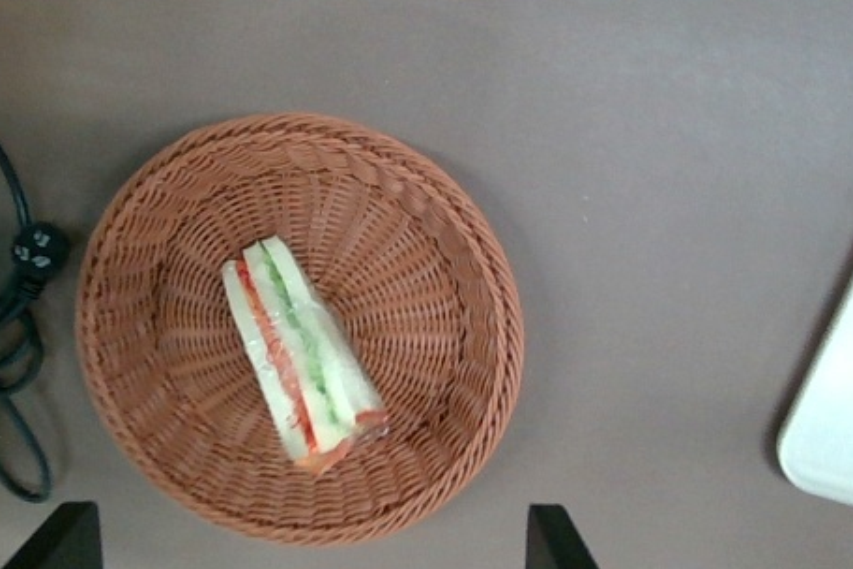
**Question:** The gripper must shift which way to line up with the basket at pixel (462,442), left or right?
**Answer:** Right, I think.

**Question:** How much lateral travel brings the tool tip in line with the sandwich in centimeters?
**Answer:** 3.1 cm left, roughly.

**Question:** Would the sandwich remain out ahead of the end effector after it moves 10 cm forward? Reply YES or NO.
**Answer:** YES.

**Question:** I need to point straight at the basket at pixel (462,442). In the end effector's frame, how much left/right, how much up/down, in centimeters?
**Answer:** Go 7.3 cm right and 10.6 cm down.

